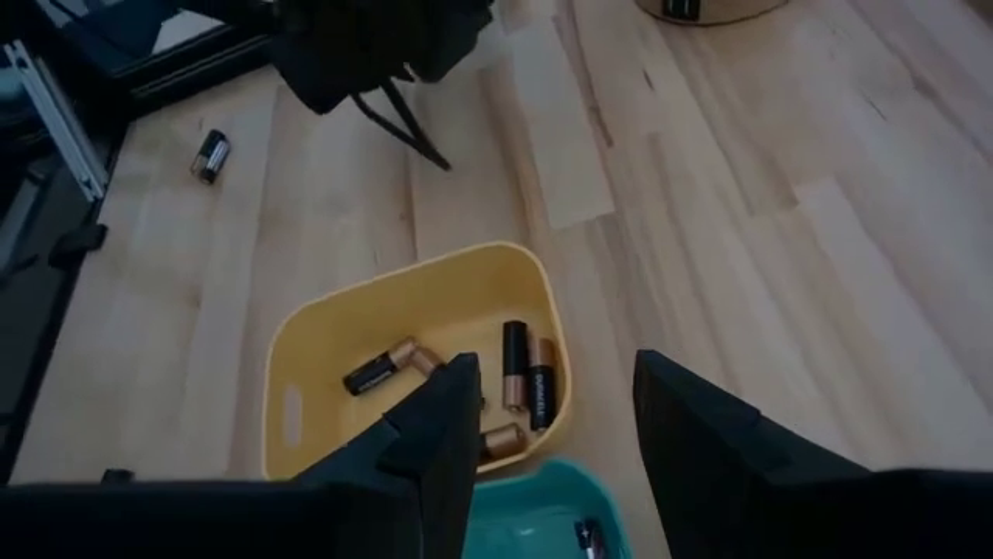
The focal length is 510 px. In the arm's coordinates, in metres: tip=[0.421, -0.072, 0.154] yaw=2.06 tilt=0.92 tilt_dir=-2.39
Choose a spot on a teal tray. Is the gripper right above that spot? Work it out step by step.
Teal tray: pixel (534, 513)
Going straight down, the gripper lands at: (630, 478)
Offset right in the image ≈ -0.046 m
Offset up in the image ≈ -0.015 m
Image right, in the arm's axes = (cos(yaw), sin(yaw)) = (cos(2.06), sin(2.06)) = (-0.470, 0.883)
Image up, in the arm's axes = (-sin(yaw), cos(yaw)) = (-0.883, -0.470)
Move = offset right × image right + offset up × image up = -0.046 × (-0.470, 0.883) + (-0.015) × (-0.883, -0.470) = (0.035, -0.034) m
Goal = tip + move = (0.421, -0.072) + (0.035, -0.034) = (0.456, -0.106) m
Distance to move = √(0.035² + (-0.034)²) = 0.049 m
Lined up (within 0.02 m)? 0.049 ≥ 0.02, so no
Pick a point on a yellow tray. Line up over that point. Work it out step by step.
Yellow tray: pixel (295, 407)
Going straight down, the gripper lands at: (630, 478)
Offset right in the image ≈ -0.167 m
Offset up in the image ≈ 0.037 m
Image right, in the arm's axes = (cos(yaw), sin(yaw)) = (cos(2.06), sin(2.06)) = (-0.470, 0.883)
Image up, in the arm's axes = (-sin(yaw), cos(yaw)) = (-0.883, -0.470)
Move = offset right × image right + offset up × image up = -0.167 × (-0.470, 0.883) + 0.037 × (-0.883, -0.470) = (0.046, -0.165) m
Goal = tip + move = (0.421, -0.072) + (0.046, -0.165) = (0.467, -0.237) m
Distance to move = √(0.046² + (-0.165)²) = 0.171 m
Lined up before the move (within 0.02 m)? 0.171 ≥ 0.02, so no
